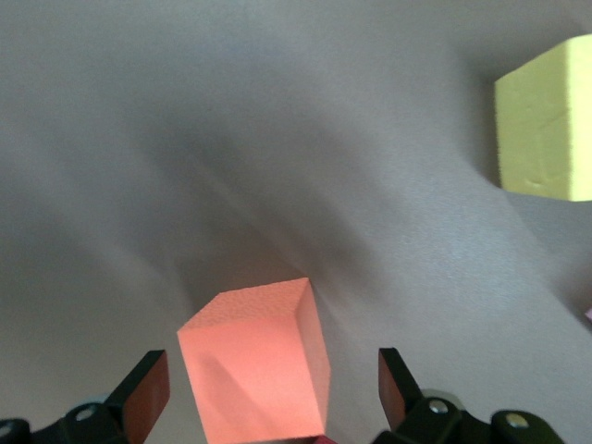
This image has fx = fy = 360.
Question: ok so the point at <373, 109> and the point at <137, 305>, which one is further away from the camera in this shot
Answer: the point at <137, 305>

